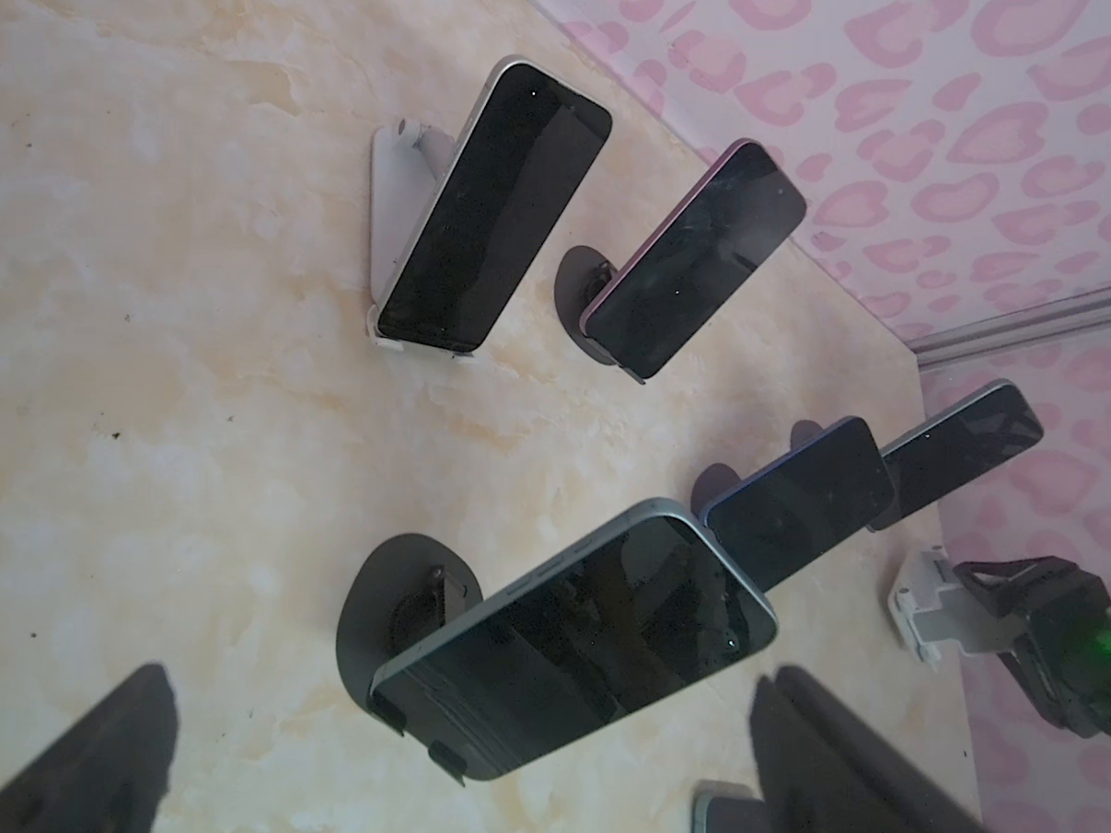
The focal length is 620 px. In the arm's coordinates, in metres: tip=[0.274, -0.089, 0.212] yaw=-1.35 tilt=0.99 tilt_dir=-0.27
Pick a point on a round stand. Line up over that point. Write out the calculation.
Round stand: pixel (416, 584)
Going straight down, the gripper lands at: (156, 646)
Gap right in the picture: about 0.120 m
Gap up in the picture: about 0.023 m
Picture right, in the arm's axes = (cos(yaw), sin(yaw)) = (cos(-1.35), sin(-1.35)) = (0.219, -0.976)
Picture up, in the arm's axes = (-sin(yaw), cos(yaw)) = (0.976, 0.219)
Move = gap right * picture right + gap up * picture up = 0.120 * (0.219, -0.976) + 0.023 * (0.976, 0.219) = (0.049, -0.112) m
Goal = tip + move = (0.274, -0.089) + (0.049, -0.112) = (0.323, -0.201) m
Distance to move = sqrt(0.049^2 + (-0.112)^2) = 0.122 m
Lined up before moving (within 0.02 m)? 0.122 >= 0.02, so no
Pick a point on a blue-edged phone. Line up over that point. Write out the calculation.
Blue-edged phone: pixel (821, 492)
Going straight down, the gripper lands at: (156, 646)
Gap right in the picture: about 0.414 m
Gap up in the picture: about 0.082 m
Picture right, in the arm's axes = (cos(yaw), sin(yaw)) = (cos(-1.35), sin(-1.35)) = (0.219, -0.976)
Picture up, in the arm's axes = (-sin(yaw), cos(yaw)) = (0.976, 0.219)
Move = gap right * picture right + gap up * picture up = 0.414 * (0.219, -0.976) + 0.082 * (0.976, 0.219) = (0.171, -0.386) m
Goal = tip + move = (0.274, -0.089) + (0.171, -0.386) = (0.445, -0.475) m
Distance to move = sqrt(0.171^2 + (-0.386)^2) = 0.422 m
Lined up before moving (within 0.02 m)? 0.422 >= 0.02, so no
